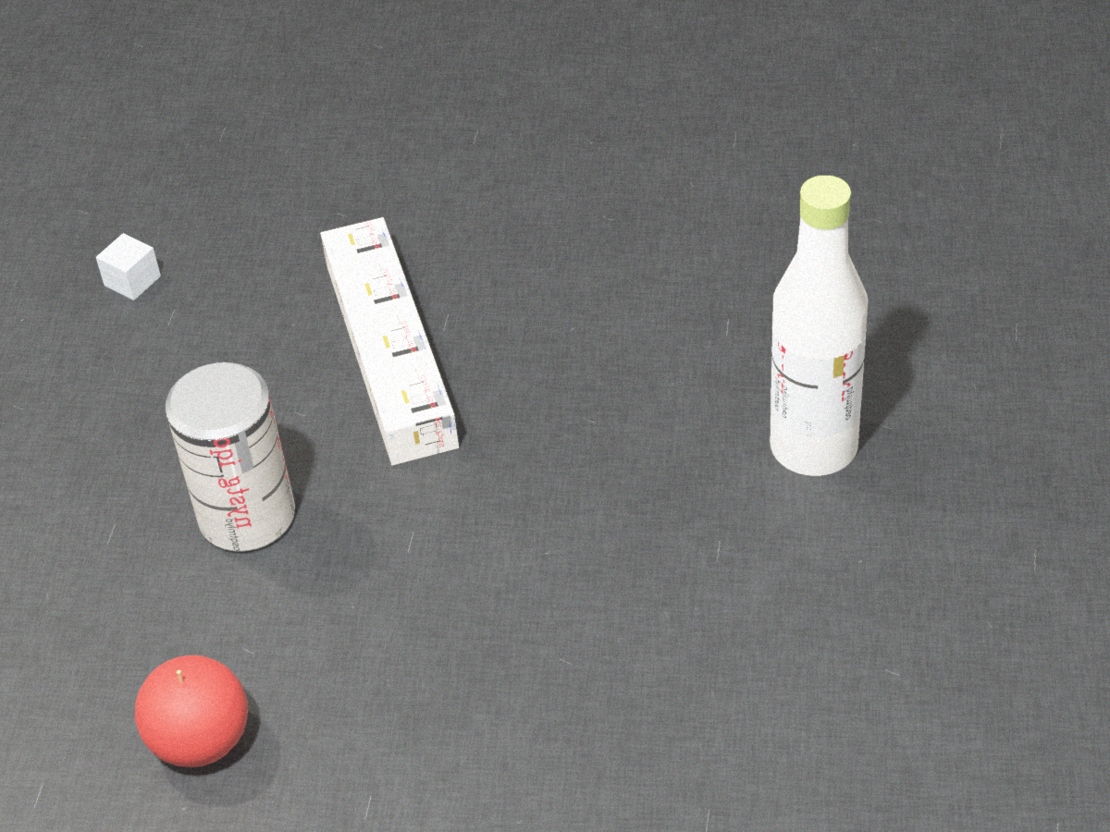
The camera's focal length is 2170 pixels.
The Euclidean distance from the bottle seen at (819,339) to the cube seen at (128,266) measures 0.54 m.
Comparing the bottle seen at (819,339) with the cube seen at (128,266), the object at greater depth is the cube.
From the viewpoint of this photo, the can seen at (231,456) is 1.37 m away.
